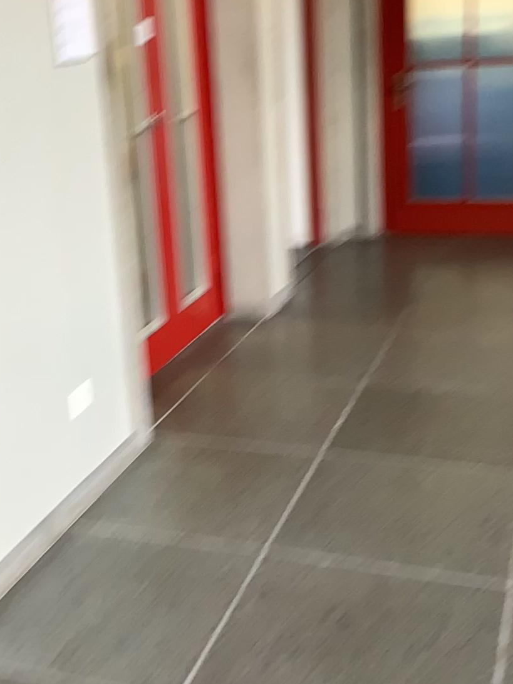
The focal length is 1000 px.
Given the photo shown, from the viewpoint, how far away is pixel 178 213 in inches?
184

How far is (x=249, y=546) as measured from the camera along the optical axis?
3.02 metres

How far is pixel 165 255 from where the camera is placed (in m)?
4.52

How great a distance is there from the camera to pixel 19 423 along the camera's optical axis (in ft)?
9.63

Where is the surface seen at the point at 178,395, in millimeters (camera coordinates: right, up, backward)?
(-324, -224, -4198)

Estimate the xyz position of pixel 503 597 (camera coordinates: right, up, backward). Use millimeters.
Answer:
(649, -672, -2709)

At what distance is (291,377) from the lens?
4.36 metres

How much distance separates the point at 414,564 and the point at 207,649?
0.67 meters

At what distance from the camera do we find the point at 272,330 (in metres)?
4.97

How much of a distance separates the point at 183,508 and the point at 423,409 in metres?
1.14

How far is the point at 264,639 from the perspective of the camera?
2577mm

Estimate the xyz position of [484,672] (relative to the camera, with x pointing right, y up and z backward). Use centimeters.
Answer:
(54, -78, -243)

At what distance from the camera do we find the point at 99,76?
3318 mm

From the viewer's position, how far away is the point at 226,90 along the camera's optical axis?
192 inches
